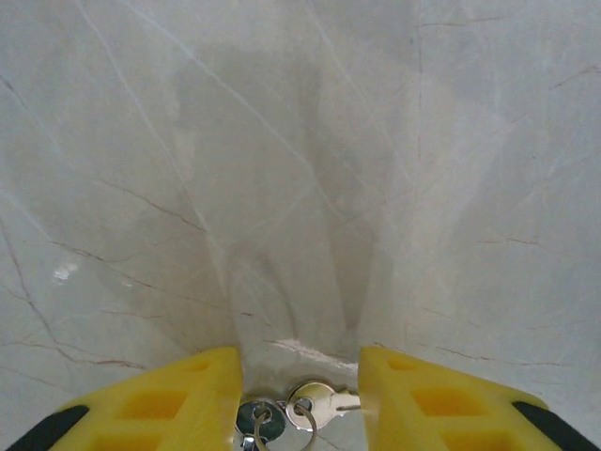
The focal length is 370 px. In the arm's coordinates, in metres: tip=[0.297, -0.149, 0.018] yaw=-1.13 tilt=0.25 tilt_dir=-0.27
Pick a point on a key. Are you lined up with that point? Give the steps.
Key: at (326, 403)
Spot straight below the gripper: (296, 359)
Gap right in the picture ≈ 0.008 m
Gap up in the picture ≈ -0.015 m
Picture right, in the arm's axes = (cos(yaw), sin(yaw)) = (cos(-1.13), sin(-1.13)) = (0.427, -0.904)
Picture up, in the arm's axes = (-sin(yaw), cos(yaw)) = (0.904, 0.427)
Move = gap right × picture right + gap up × picture up = 0.008 × (0.427, -0.904) + (-0.015) × (0.904, 0.427) = (-0.010, -0.014) m
Goal = tip + move = (0.297, -0.149) + (-0.010, -0.014) = (0.287, -0.163) m
Length of the move = √((-0.010)² + (-0.014)²) = 0.017 m
Lined up (within 0.02 m)? 0.017 < 0.02, so yes
